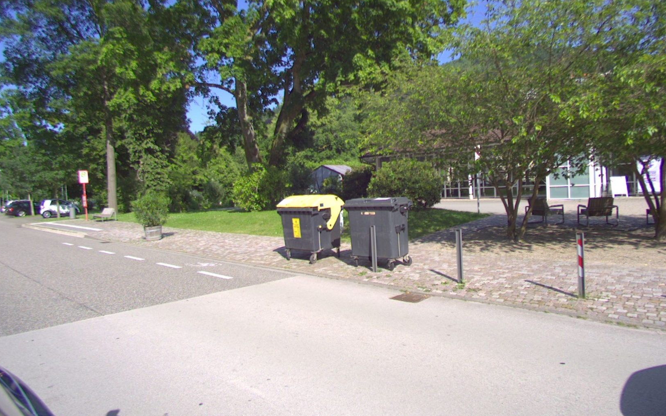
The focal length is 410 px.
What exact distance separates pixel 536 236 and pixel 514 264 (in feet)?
10.5

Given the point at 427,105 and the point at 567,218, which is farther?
the point at 567,218

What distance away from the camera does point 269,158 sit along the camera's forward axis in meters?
23.0

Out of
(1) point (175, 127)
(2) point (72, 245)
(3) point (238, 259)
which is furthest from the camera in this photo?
(1) point (175, 127)

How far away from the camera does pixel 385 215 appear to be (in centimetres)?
760

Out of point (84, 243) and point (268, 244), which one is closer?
point (268, 244)

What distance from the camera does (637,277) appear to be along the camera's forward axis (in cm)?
605

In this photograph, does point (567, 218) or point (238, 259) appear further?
point (567, 218)

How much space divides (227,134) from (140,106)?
8.56 meters

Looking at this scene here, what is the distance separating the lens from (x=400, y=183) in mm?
14898

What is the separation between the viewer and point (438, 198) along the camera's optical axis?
1573cm

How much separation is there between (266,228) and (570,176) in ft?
33.5

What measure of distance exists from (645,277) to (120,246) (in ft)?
47.9

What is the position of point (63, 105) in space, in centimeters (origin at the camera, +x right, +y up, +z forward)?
(-1834, 682, 2824)

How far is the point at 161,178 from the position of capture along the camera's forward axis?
53.2 metres

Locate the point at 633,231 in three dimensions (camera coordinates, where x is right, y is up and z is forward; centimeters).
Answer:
(737, -56, 972)

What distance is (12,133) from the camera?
214ft

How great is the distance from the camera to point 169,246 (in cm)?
1318

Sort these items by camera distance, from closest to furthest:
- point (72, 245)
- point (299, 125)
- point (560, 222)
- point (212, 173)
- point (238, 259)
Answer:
1. point (238, 259)
2. point (560, 222)
3. point (72, 245)
4. point (299, 125)
5. point (212, 173)

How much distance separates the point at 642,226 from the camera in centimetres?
1036

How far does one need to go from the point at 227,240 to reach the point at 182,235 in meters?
3.10

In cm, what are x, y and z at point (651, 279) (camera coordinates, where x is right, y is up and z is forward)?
(467, -102, 583)

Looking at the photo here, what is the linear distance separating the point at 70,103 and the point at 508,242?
29904 millimetres
